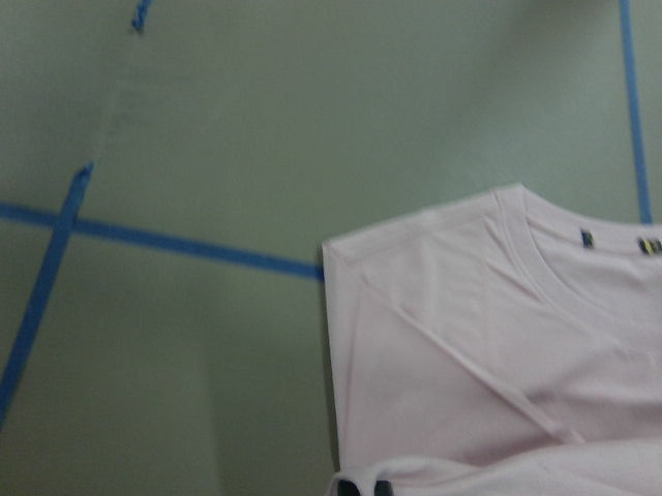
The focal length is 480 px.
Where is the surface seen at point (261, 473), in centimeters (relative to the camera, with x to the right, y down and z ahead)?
(-3.8, 12.2, 26.3)

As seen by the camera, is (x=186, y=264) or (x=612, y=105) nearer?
(x=186, y=264)

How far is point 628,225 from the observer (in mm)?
358

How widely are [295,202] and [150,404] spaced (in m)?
0.15

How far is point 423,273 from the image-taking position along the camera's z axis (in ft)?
1.03

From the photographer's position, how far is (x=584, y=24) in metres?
0.42

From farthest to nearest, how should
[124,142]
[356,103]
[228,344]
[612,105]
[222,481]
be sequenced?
[612,105], [356,103], [124,142], [228,344], [222,481]

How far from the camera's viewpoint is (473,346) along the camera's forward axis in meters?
0.30

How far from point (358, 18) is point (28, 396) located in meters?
0.34

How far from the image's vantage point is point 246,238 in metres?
0.30

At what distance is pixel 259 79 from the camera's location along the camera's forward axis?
0.34 metres

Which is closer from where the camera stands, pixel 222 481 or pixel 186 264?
pixel 222 481

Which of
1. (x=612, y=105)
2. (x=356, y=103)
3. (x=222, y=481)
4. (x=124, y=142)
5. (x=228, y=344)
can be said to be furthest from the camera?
(x=612, y=105)

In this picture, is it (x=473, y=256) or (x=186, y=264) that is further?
(x=473, y=256)

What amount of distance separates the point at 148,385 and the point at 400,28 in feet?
1.04

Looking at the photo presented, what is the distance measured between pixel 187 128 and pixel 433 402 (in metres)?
0.24

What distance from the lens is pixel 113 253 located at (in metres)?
0.29

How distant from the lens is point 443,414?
288mm

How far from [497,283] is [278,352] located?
15.1 cm

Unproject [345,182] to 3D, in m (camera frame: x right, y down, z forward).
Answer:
(0.010, -0.047, 0.330)

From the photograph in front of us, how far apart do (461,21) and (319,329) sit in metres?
0.28

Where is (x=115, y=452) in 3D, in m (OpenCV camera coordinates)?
(-0.115, 0.107, 0.255)

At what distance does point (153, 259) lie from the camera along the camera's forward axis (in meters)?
0.29
